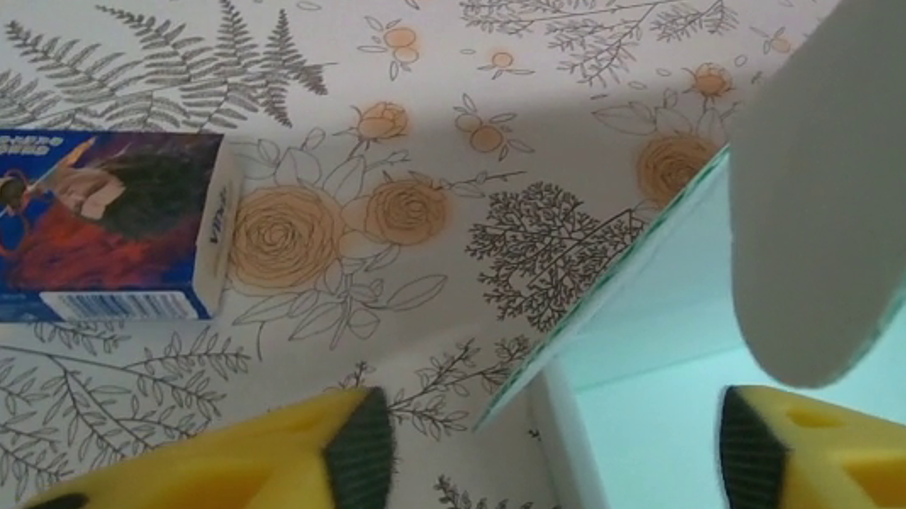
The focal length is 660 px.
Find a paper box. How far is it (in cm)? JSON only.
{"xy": [112, 221], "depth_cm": 17.8}
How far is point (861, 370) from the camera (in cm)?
21.8
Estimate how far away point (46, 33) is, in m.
0.24
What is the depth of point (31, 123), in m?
0.22
